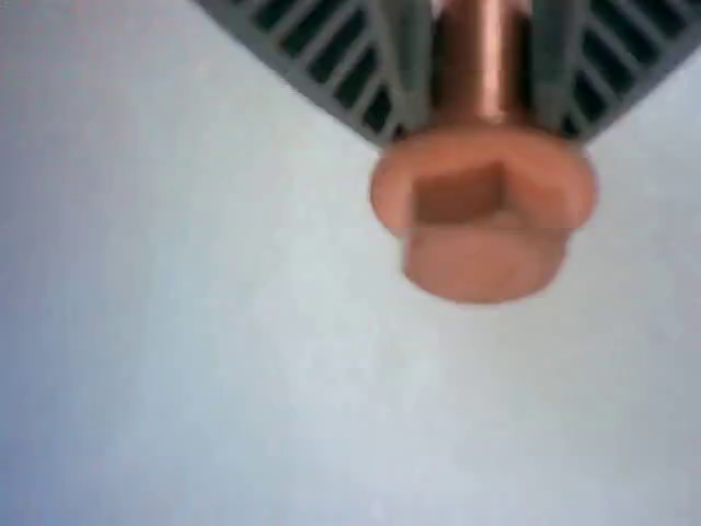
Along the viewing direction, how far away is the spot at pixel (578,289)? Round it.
about 5 in
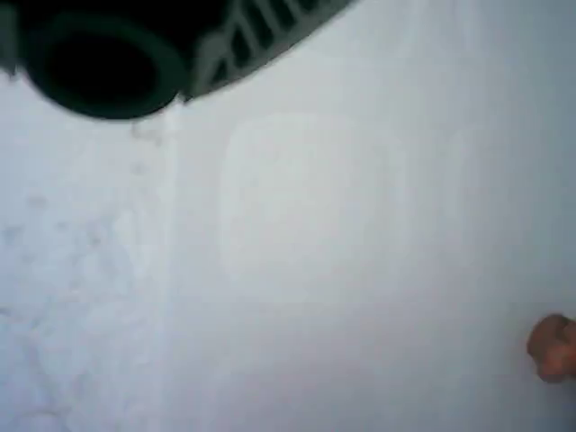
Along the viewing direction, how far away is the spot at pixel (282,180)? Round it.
about 10 in
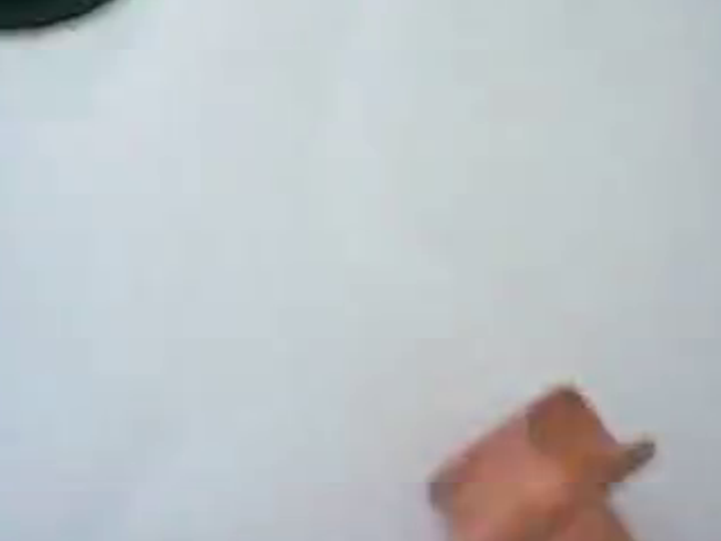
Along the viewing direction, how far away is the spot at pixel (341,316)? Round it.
about 9 in
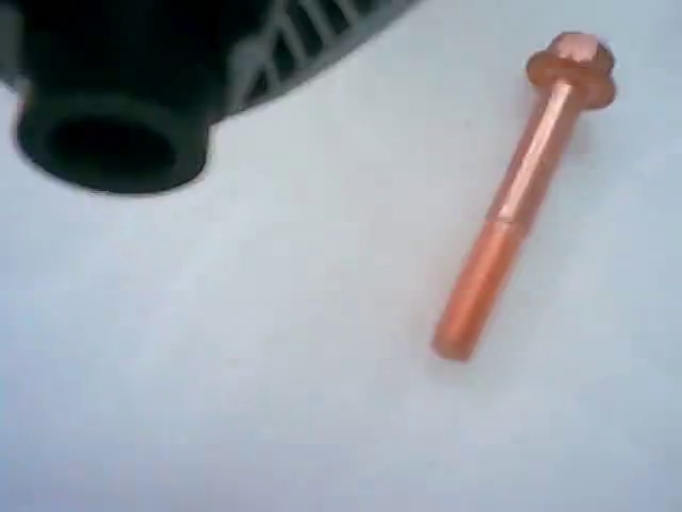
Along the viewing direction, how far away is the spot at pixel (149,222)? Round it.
about 10 in
